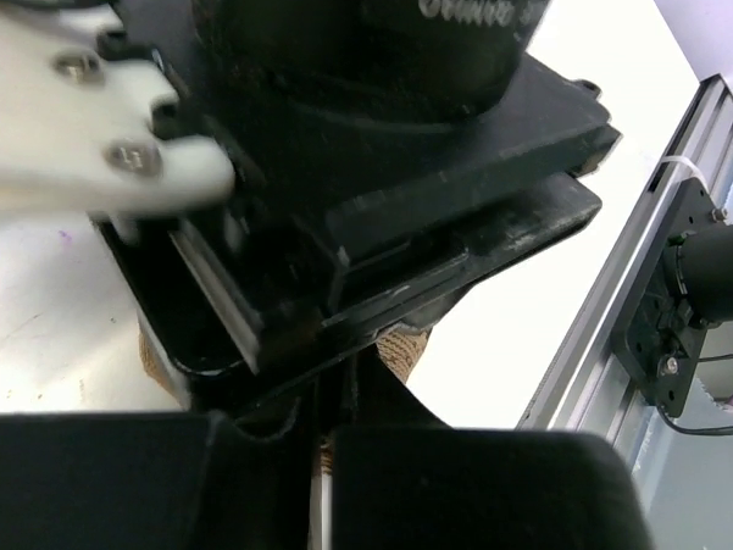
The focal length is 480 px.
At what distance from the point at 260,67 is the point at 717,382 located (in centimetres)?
39.7

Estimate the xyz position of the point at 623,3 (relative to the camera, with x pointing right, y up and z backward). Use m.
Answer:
(0.226, 0.239, -0.416)

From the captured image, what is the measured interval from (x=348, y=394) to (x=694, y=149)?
1.524ft

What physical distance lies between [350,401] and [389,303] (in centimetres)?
2.1

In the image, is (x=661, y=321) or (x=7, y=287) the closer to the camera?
(x=7, y=287)

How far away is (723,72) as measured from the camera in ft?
1.600

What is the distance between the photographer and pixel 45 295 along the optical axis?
0.141 m

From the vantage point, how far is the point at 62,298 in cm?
14.3

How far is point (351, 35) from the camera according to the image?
59 millimetres

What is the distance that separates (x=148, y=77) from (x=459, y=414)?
189 millimetres

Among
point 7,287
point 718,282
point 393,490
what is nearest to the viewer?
point 393,490

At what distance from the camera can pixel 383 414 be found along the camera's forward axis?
0.257ft

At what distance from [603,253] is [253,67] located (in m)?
0.297

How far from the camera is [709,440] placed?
0.317m

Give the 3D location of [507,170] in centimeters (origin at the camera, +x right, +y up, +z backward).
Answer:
(2.2, 1.6, -7.5)

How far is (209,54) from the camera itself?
0.225 feet

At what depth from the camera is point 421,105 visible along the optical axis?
0.221 ft

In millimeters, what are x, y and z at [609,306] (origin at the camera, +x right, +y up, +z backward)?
(150, -20, -296)

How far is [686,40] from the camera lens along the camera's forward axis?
484 millimetres

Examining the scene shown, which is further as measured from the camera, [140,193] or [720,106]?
[720,106]

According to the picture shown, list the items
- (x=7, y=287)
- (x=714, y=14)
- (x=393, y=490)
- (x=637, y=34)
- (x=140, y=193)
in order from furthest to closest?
1. (x=714, y=14)
2. (x=637, y=34)
3. (x=7, y=287)
4. (x=140, y=193)
5. (x=393, y=490)

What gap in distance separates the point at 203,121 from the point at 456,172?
0.113 feet

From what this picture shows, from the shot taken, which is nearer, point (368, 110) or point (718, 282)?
point (368, 110)
